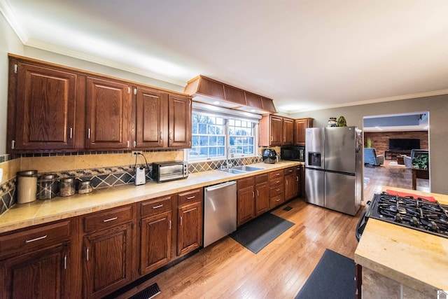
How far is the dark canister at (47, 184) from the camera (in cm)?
149.7
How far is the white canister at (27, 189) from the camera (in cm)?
139.5
